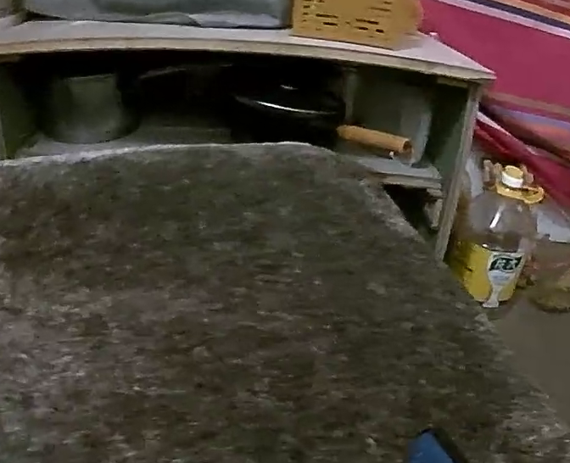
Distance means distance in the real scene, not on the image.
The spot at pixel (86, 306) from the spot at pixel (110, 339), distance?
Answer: 30 millimetres
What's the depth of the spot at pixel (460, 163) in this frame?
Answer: 794 millimetres
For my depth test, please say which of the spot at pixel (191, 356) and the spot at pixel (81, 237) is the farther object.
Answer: the spot at pixel (81, 237)
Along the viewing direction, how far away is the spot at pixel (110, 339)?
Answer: 240 millimetres
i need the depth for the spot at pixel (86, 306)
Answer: 259 millimetres
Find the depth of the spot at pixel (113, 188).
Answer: 372 millimetres
